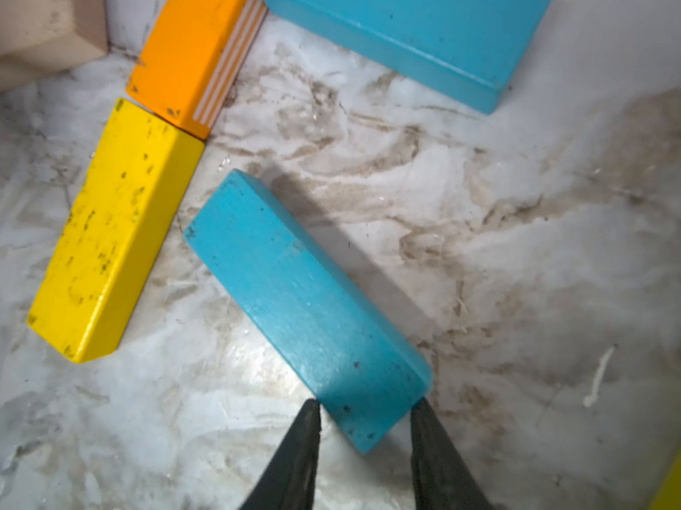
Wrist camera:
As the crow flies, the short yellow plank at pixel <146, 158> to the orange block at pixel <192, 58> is thirty-six millimetres.
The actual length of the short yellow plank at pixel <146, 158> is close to eighty-nine millimetres.
